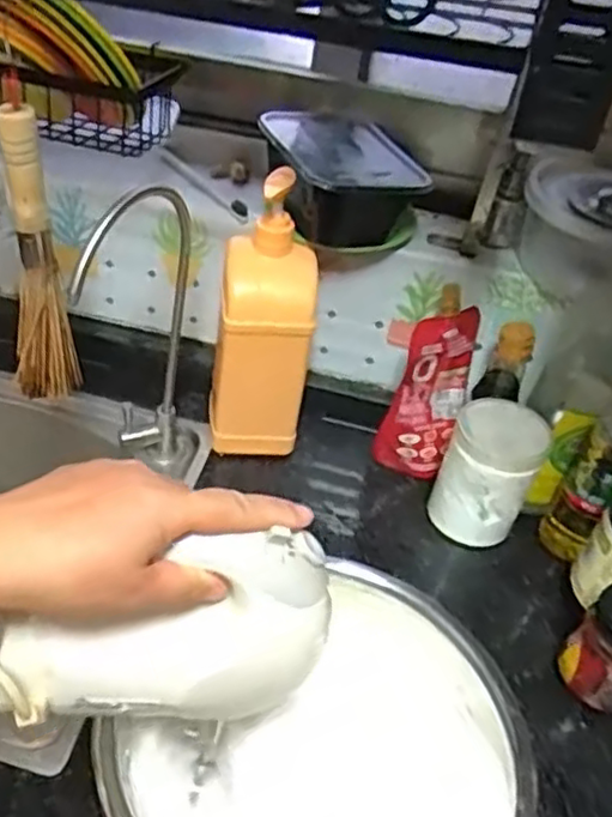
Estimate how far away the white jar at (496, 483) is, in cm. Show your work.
Edge pixels: (516, 402), (465, 547)
Physical size ≈ 14.7 cm
Size in pixels = sqrt((516 - 465)^2 + (547 - 402)^2) = 154 px
Focal length ≈ 770 px
Distance = focal length * physical size / size in pixels = 770 * 14.7 / 154 = 73.5 cm
